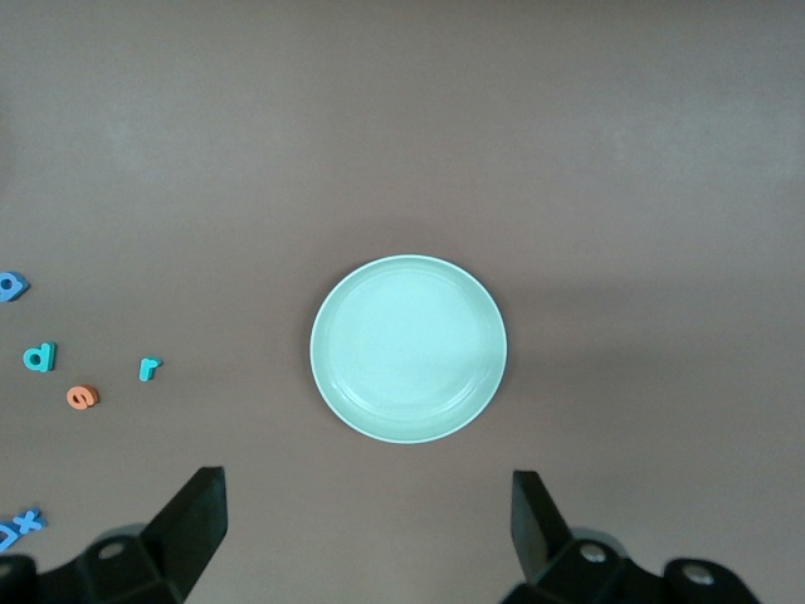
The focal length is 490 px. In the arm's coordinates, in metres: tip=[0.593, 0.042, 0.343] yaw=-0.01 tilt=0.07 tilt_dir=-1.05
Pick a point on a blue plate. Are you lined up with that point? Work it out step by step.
Blue plate: at (409, 336)
Going straight down, the gripper lands at: (379, 303)
Offset right in the image ~ 0.030 m
Offset up in the image ~ -0.036 m
Image right, in the arm's axes = (cos(yaw), sin(yaw)) = (cos(-0.01), sin(-0.01)) = (1.000, -0.010)
Image up, in the arm's axes = (-sin(yaw), cos(yaw)) = (0.010, 1.000)
Move = offset right * image right + offset up * image up = 0.030 * (1.000, -0.010) + (-0.036) * (0.010, 1.000) = (0.030, -0.036) m
New position = tip + move = (0.593, 0.042) + (0.030, -0.036) = (0.623, 0.006) m
Length of the move = sqrt(0.030**2 + (-0.036)**2) = 0.047 m
Lined up (within 0.02 m)? 0.047 >= 0.02, so no
